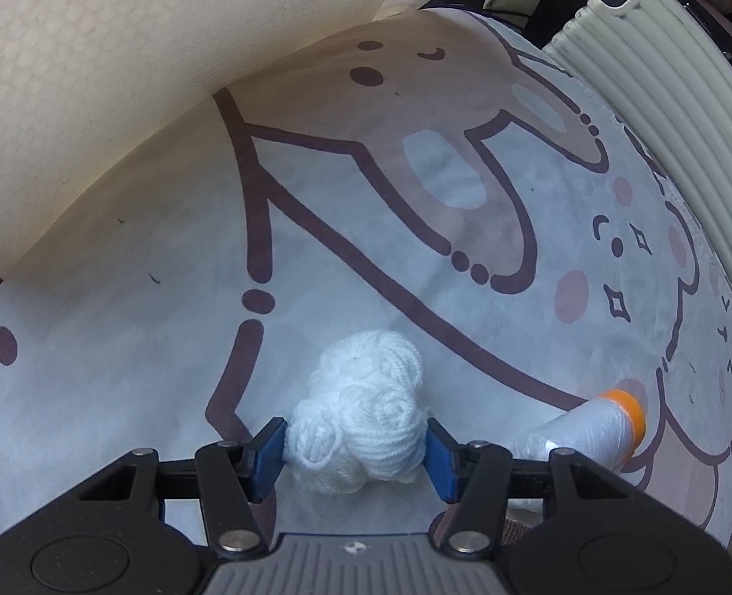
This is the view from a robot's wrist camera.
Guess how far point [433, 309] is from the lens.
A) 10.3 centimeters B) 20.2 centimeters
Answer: B
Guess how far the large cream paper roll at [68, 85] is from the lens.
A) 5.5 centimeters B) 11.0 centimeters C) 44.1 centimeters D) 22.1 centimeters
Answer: B
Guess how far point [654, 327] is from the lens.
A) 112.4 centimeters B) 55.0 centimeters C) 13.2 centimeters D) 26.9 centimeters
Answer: D
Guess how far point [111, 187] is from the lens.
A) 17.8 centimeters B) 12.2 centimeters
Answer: A
